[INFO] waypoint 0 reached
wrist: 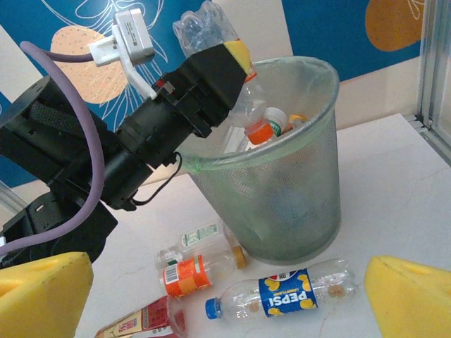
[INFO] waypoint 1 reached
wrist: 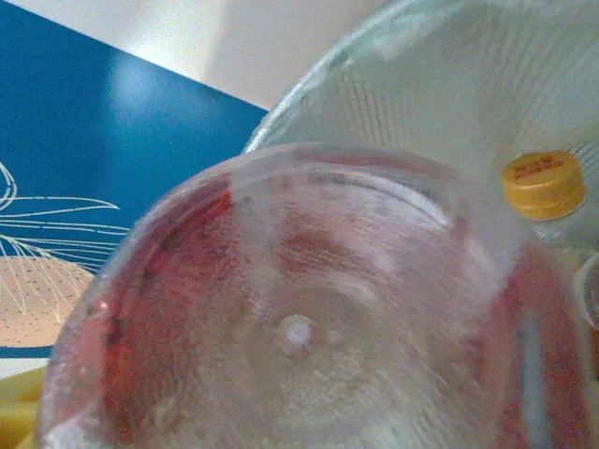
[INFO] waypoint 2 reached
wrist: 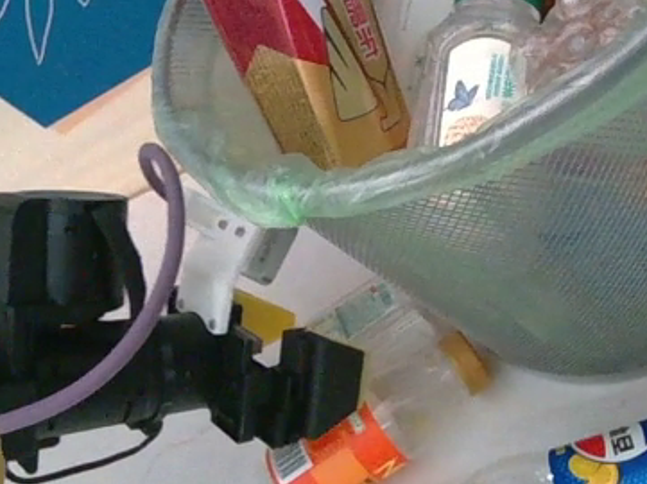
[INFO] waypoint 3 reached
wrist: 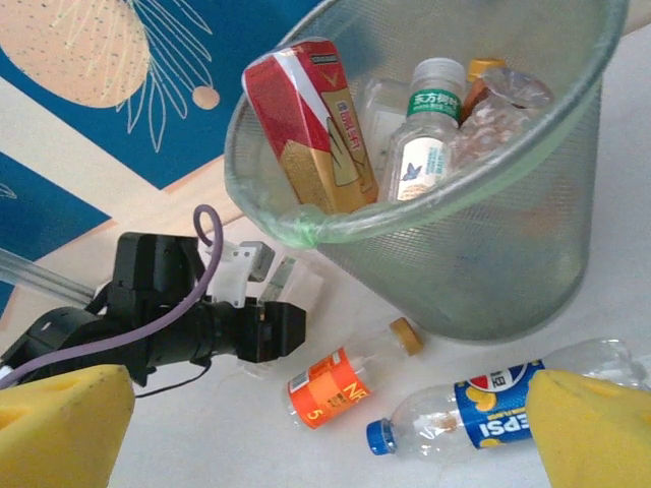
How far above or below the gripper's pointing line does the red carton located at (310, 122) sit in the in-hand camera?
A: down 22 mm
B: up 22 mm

B

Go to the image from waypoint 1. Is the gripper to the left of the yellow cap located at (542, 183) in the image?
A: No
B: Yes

B

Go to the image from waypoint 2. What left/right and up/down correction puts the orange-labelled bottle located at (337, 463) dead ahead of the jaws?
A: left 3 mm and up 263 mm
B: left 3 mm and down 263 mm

B

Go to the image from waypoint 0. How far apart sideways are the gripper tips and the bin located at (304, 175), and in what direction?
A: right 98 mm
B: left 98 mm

A

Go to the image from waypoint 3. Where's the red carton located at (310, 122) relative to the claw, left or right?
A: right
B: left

B

